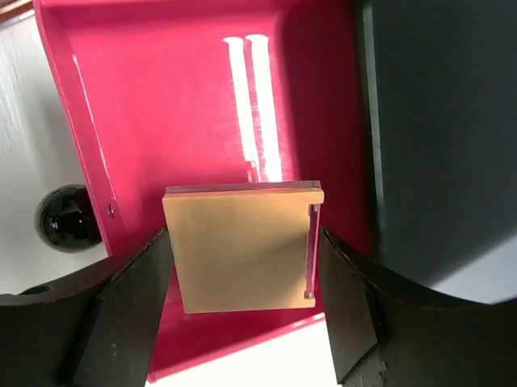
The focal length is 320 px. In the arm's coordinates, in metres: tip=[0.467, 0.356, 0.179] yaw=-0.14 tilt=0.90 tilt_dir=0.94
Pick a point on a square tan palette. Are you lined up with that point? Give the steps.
Square tan palette: pixel (239, 234)
Spot straight below the gripper: (245, 233)
Error right in the image ≈ -0.010 m
Error up in the image ≈ 0.004 m
Image right, in the arm's axes = (cos(yaw), sin(yaw)) = (cos(-0.14), sin(-0.14)) = (0.990, -0.140)
Image up, in the arm's axes = (-sin(yaw), cos(yaw)) = (0.140, 0.990)
Move = error right × image right + error up × image up = -0.010 × (0.990, -0.140) + 0.004 × (0.140, 0.990) = (-0.009, 0.005) m
Target = tip + move = (0.467, 0.356) + (-0.009, 0.005) = (0.458, 0.361) m
Length of the move = √((-0.009)² + 0.005²) = 0.010 m
Lined up (within 0.02 m)? 0.010 < 0.02, so yes
